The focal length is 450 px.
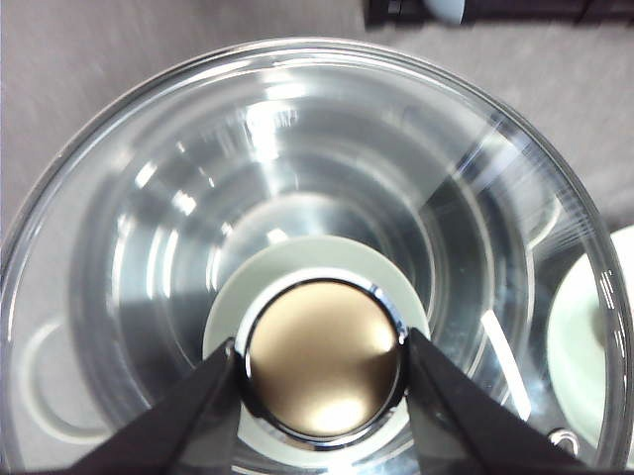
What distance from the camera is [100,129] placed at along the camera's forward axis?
166 mm

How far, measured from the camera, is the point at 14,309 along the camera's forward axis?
0.165 meters

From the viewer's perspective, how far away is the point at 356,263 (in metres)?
0.137

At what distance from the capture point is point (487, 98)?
179 mm

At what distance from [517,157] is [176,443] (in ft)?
0.545

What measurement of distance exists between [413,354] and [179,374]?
0.184 meters

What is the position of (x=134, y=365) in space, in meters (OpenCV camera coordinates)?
(-0.102, 0.067, 0.236)

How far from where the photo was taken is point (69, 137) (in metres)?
0.369

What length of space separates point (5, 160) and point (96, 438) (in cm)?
27.5

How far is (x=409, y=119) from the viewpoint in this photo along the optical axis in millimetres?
201

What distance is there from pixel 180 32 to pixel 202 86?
0.252 meters

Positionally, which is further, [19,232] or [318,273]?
[19,232]

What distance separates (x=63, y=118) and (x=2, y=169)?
0.063 metres

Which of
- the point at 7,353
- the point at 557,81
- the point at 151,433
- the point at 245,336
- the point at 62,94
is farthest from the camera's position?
the point at 557,81

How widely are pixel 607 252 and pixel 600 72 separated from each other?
0.999 ft

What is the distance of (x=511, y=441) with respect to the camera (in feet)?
0.255

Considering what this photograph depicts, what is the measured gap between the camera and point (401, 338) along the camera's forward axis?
4.46 inches

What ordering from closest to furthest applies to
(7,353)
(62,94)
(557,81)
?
1. (7,353)
2. (62,94)
3. (557,81)

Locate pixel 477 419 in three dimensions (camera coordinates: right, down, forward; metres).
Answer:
(0.028, 0.034, 0.085)

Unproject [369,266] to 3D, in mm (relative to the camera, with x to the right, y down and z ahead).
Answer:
(12, 9, 139)

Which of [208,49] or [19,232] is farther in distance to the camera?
[208,49]

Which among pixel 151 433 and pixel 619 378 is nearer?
pixel 151 433

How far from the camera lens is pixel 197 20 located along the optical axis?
15.13 inches
